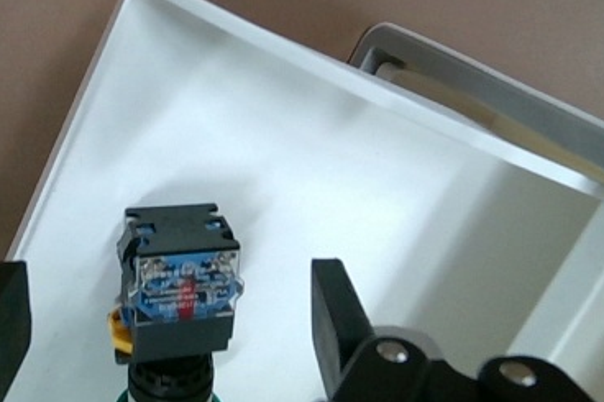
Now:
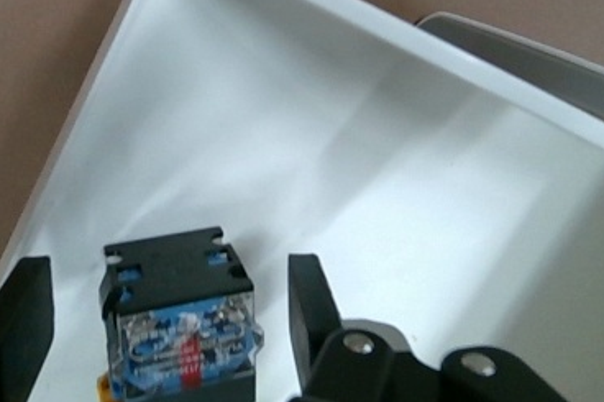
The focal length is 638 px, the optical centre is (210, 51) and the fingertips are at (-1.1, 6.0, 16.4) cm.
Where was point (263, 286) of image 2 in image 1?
[246, 247]
